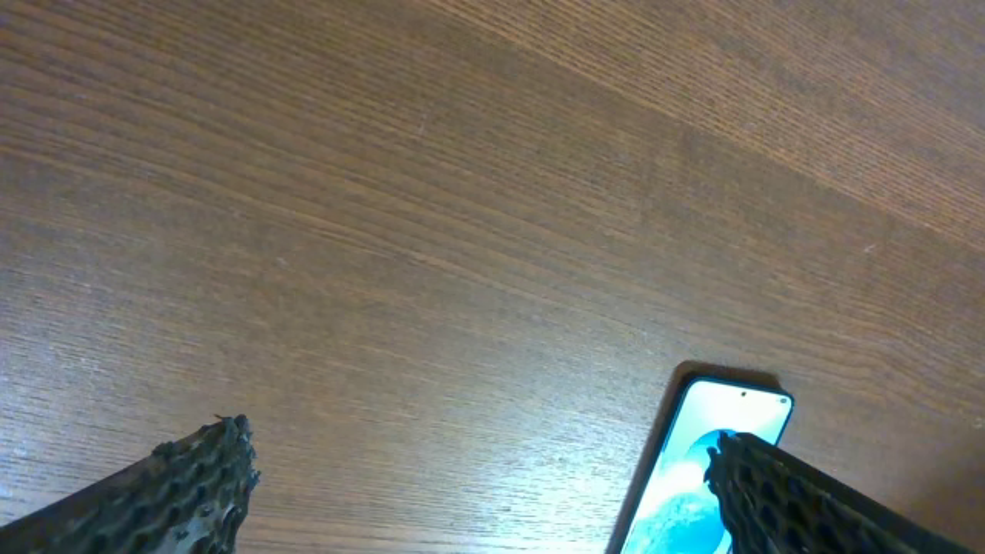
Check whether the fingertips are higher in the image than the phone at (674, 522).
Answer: Yes.
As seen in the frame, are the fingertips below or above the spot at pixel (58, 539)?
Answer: Above.
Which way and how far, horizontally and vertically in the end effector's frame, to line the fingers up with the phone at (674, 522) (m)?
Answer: 0.110 m right, 0.193 m down.
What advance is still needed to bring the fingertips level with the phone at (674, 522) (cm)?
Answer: 13.4 cm.
